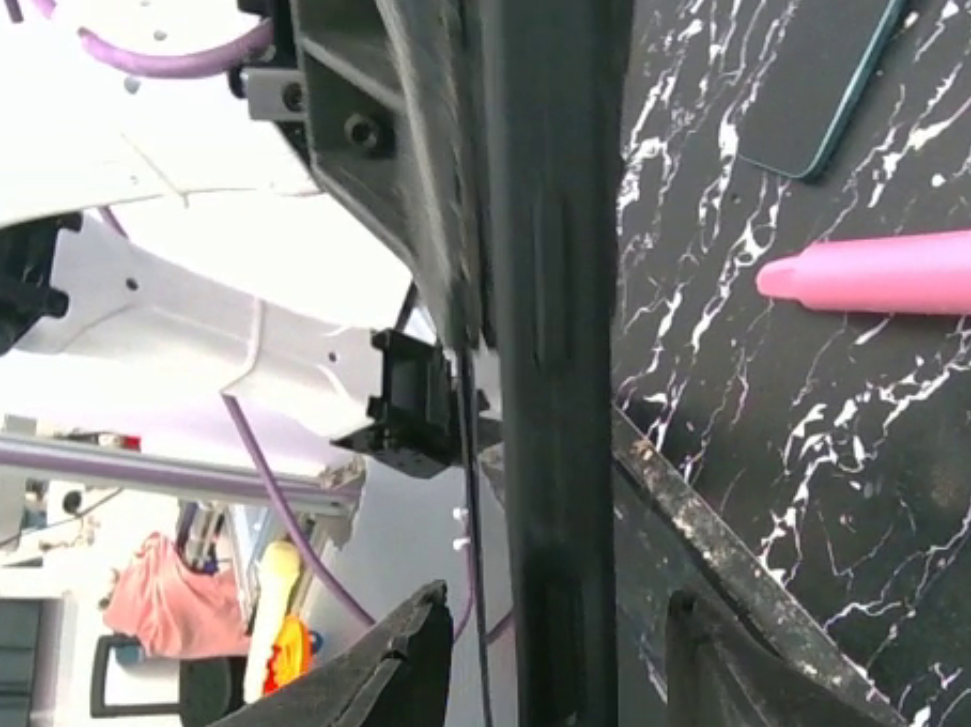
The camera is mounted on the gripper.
Operator: In this image, how far are the gripper's fingertips from the phone at (848, 13)? Give it in m.
Robot: about 0.411 m
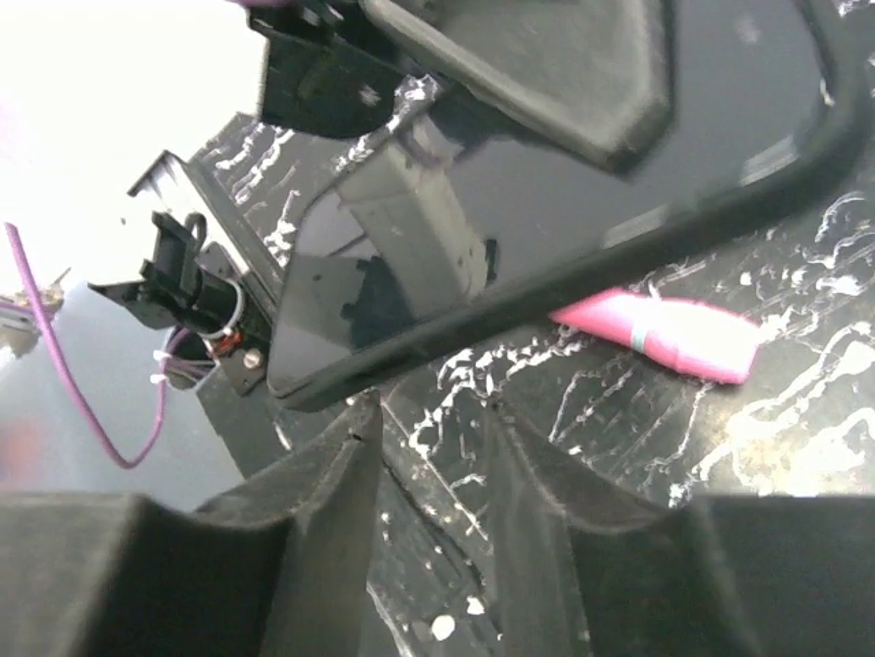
Operator: In this image, how far are the gripper's fingertips from the phone? Give it in m.
Robot: about 0.058 m
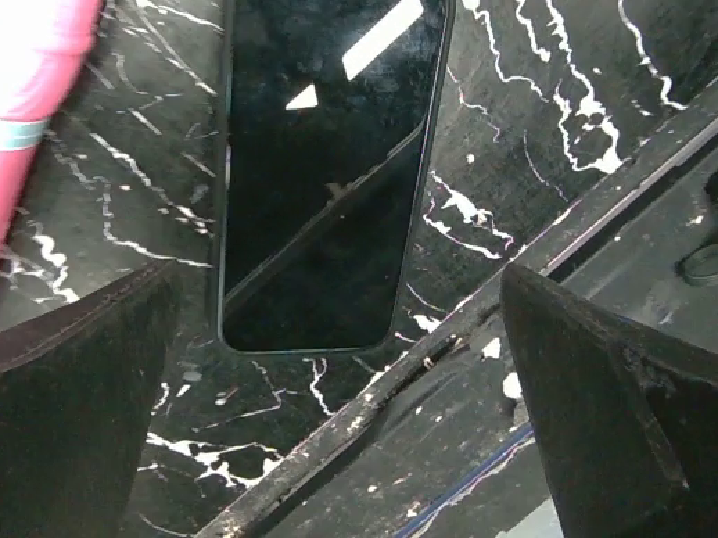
Operator: In this image, how far are the gripper's fingertips from the phone at (337, 32)? Give it in m.
Robot: about 0.079 m
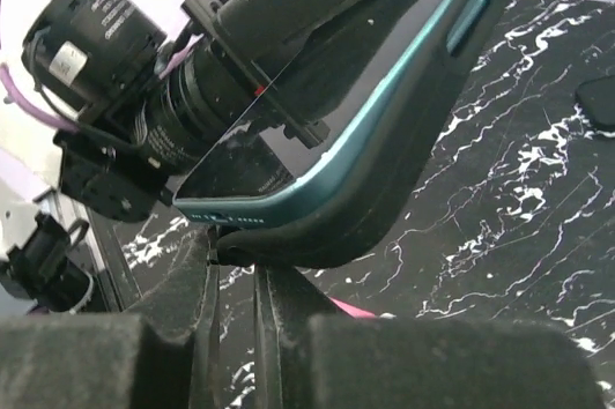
Operator: In this image, how far are the gripper's fingertips from the phone at (379, 74)? Give it in m.
Robot: about 0.085 m
